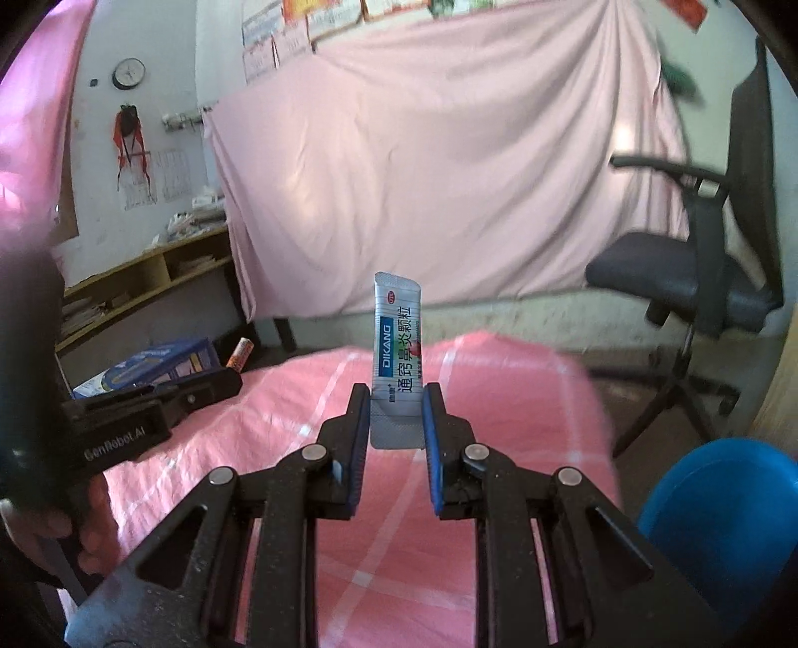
### The silver medicine sachet is how far from the camera?
1) 7 cm 2) 4 cm 3) 13 cm
3

### the silver medicine sachet how wide
A rough figure will do.
2 cm

